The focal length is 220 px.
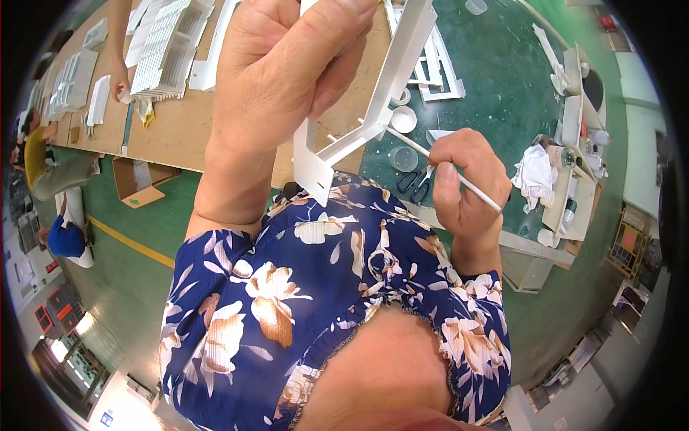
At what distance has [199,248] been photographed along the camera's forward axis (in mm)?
182

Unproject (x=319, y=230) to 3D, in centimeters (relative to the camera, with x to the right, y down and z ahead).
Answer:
(-2.0, 1.4, 21.2)

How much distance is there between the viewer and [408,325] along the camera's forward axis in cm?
15.7

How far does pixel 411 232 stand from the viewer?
250mm

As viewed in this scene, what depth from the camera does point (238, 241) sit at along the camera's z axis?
0.699 ft

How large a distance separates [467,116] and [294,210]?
57.3cm

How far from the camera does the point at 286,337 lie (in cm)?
13.5

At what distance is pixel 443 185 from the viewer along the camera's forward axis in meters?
0.148

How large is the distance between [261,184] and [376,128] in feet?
0.443

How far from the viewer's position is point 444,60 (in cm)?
44.1

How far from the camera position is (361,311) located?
0.150 metres

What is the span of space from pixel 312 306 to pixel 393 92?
0.202 metres

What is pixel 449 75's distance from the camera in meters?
0.459

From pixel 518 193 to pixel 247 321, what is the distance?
83.1 cm

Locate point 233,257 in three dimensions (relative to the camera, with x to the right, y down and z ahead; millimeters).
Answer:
(-101, 39, 188)

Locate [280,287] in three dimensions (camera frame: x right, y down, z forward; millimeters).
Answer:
(-47, 56, 162)

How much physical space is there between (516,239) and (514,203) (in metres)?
0.153
